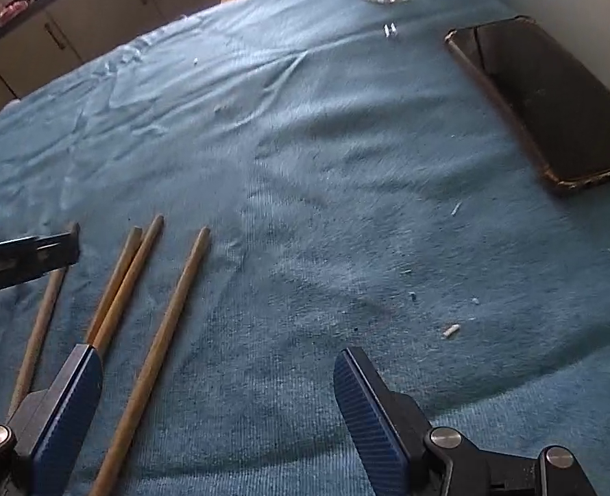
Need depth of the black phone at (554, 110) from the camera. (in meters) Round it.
0.20 m
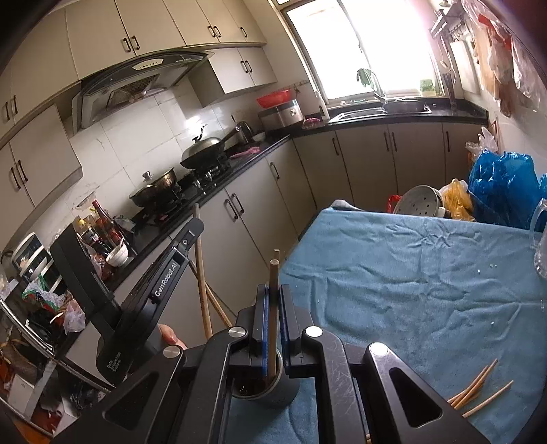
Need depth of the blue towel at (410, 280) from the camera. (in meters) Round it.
0.30 m
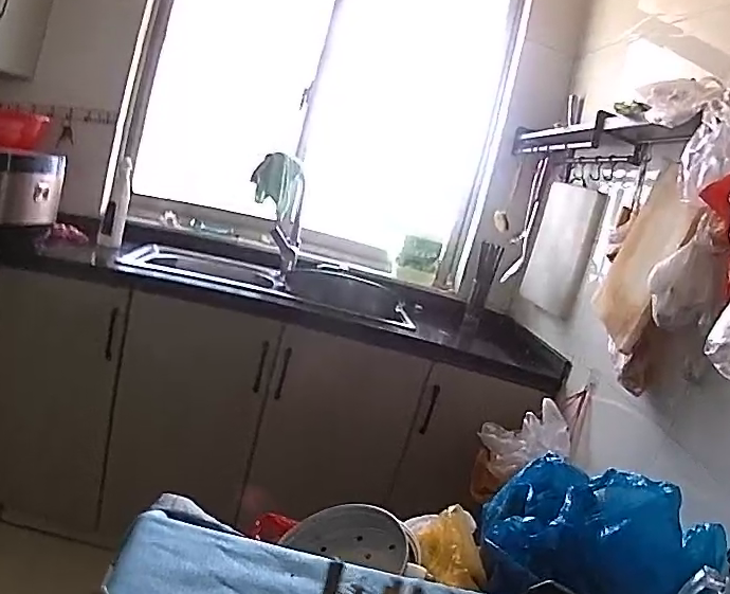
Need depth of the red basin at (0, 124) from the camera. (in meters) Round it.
1.61 m
